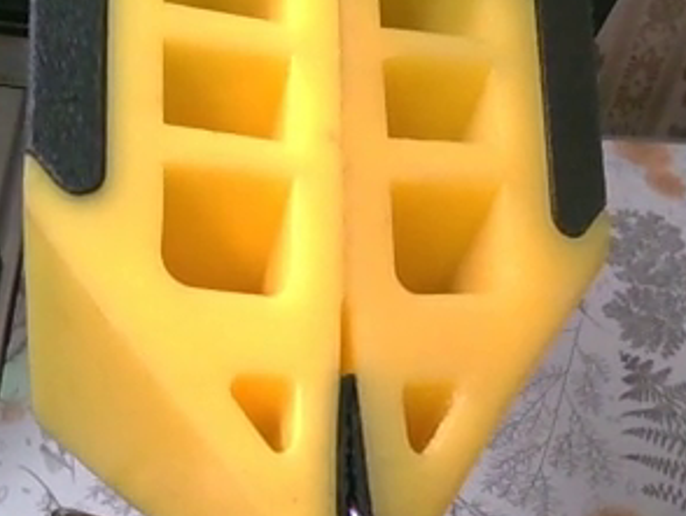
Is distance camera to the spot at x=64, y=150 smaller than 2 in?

No

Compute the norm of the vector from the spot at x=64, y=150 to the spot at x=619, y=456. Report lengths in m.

0.476 m

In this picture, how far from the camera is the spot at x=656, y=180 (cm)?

Looks like 69.9 cm.

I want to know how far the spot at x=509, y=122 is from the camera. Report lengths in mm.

Depth: 84 mm.

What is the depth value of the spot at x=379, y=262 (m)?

I'd say 0.076 m.

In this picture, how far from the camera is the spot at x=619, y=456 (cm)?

Estimated at 49.7 cm.

